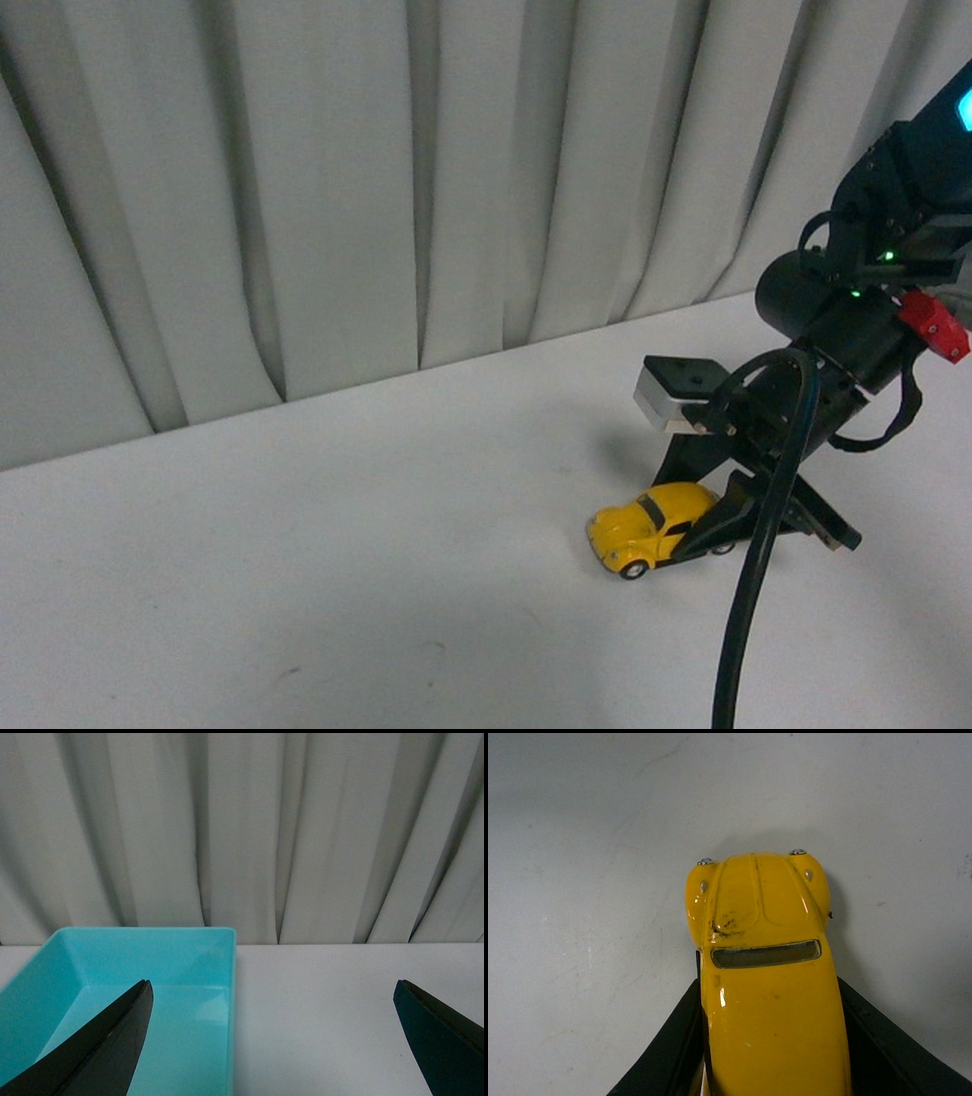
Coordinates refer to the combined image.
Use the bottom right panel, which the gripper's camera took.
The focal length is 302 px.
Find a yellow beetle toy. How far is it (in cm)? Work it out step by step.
Position in the image: (763, 960)
Endpoints: (701, 983), (835, 971)
Size in the image = √((835 − 701)² + (983 − 971)²) = 135 px
Actual size ≈ 3.6 cm
Distance from the camera = focal length × actual size ÷ size in the image = 302 × 3.6 ÷ 135 = 8.1 cm
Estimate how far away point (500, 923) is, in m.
0.12
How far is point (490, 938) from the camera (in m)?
0.12
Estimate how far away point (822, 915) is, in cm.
9.4
